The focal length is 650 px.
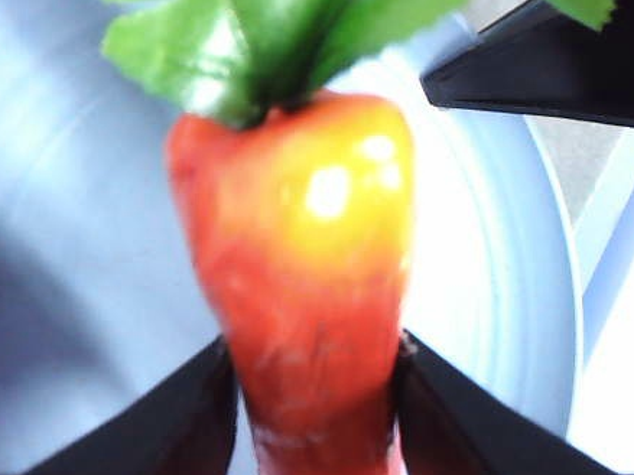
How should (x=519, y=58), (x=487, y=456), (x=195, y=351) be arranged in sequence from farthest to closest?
1. (x=195, y=351)
2. (x=519, y=58)
3. (x=487, y=456)

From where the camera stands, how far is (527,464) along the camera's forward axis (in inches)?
3.21

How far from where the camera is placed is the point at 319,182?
84mm

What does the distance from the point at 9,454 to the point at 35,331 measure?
3.2 cm

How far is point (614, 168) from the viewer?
0.315 meters

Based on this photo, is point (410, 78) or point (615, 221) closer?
point (410, 78)

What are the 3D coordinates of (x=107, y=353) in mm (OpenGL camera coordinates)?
(-61, -33, -192)

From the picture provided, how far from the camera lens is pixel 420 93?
213mm

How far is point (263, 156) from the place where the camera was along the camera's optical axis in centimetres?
8.5

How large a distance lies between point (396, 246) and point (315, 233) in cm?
1.4

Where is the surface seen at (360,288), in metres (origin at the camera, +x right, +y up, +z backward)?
(0.006, -0.007, -0.093)

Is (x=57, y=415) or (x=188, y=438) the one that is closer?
(x=188, y=438)

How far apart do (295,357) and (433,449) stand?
0.026m

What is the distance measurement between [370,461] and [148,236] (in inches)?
4.29

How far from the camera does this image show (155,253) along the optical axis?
0.201 metres

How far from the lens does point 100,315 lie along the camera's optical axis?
19.2 centimetres

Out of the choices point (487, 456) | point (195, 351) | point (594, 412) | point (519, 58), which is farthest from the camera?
point (594, 412)

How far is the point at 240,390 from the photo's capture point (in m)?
0.126

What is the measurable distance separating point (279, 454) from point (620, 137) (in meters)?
0.270

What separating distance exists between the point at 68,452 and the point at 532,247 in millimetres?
187

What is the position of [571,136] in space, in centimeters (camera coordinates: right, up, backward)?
(11.8, 4.7, -30.5)

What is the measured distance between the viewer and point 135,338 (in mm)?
196

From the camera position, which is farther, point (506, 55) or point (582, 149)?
point (582, 149)
